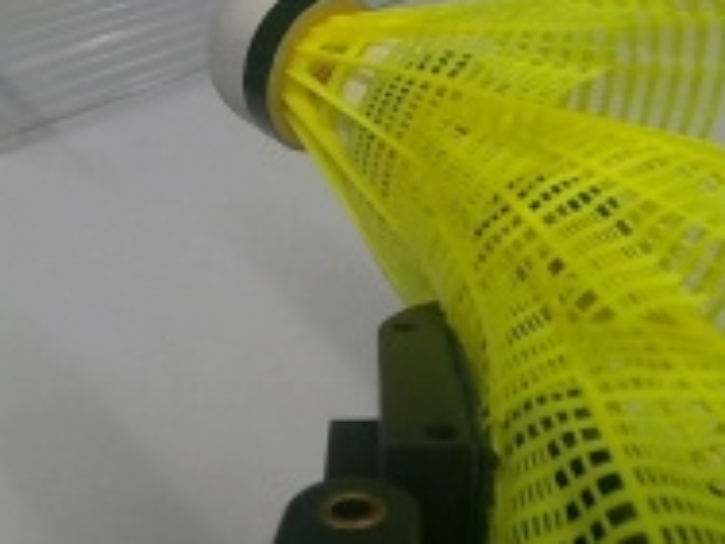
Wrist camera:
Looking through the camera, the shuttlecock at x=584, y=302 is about 3.6 inches away.
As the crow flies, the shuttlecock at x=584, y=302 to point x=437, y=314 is 0.8 inches.
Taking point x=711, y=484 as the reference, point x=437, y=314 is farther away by 1.4 inches.
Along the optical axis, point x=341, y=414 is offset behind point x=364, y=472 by 5.6 inches.
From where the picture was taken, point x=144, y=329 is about 9.5 inches away.
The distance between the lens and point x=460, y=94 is 5.0 inches.
